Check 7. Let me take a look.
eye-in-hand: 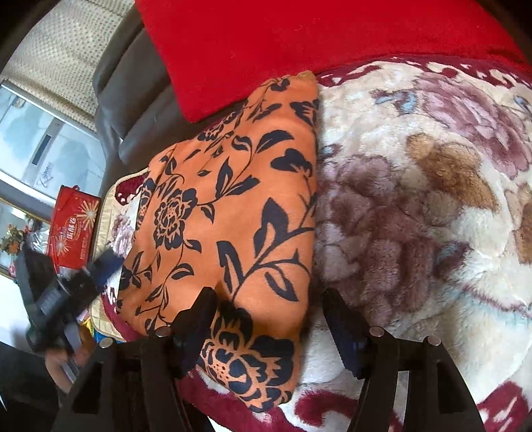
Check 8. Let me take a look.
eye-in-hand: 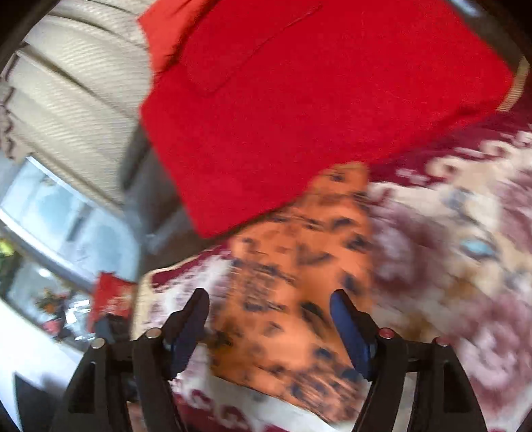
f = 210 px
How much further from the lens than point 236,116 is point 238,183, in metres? 0.048 metres
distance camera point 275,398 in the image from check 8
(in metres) 0.182 metres
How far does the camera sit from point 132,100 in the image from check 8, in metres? 0.571 metres
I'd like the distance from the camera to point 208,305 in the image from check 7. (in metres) 0.097 metres
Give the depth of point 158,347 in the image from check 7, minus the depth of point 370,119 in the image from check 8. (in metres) -0.172 metres
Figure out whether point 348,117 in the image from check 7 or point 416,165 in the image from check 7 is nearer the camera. point 416,165 in the image from check 7
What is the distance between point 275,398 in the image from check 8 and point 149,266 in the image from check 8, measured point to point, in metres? 0.700 metres
